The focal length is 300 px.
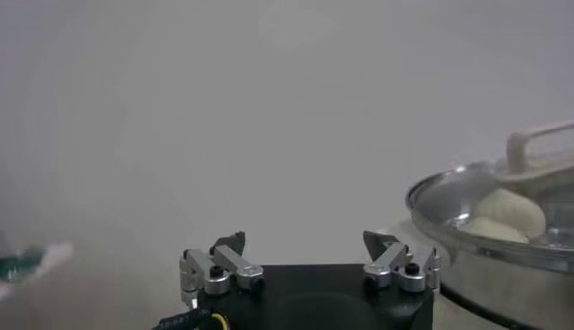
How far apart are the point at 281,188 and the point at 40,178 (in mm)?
496

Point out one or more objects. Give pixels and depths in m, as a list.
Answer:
- baozi [507,214]: 0.349 m
- lid [447,194]: 0.389 m

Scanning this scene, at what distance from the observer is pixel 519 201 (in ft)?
1.162

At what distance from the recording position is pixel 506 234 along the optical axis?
0.315 meters

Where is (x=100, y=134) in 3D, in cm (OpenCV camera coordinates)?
(-37.3, -7.2, 58.8)

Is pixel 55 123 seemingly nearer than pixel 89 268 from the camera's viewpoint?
Yes

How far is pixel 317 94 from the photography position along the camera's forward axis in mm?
571

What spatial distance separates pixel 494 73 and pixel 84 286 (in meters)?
0.952

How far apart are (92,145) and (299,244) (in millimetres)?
465

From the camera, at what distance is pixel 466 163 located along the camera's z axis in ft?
1.935

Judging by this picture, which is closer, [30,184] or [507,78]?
[507,78]

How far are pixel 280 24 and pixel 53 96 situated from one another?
46.6cm

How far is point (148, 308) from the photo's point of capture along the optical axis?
0.651 metres

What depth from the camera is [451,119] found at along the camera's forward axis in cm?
57.6

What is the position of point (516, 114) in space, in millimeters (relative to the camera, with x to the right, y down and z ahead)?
(447, -108, 571)

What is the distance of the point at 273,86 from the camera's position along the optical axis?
570 mm

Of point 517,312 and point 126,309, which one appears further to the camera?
point 126,309

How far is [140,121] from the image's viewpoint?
22.96 inches
